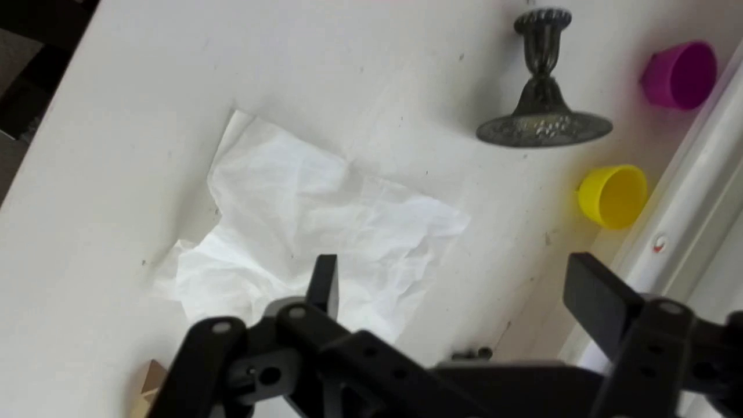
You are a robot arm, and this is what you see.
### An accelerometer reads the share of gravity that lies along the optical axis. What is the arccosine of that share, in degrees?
24 deg

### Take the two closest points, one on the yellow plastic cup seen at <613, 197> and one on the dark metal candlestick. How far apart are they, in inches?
2 inches

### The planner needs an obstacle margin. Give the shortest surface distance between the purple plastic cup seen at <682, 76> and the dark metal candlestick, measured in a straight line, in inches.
3 inches

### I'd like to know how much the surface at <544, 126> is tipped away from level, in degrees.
49 deg

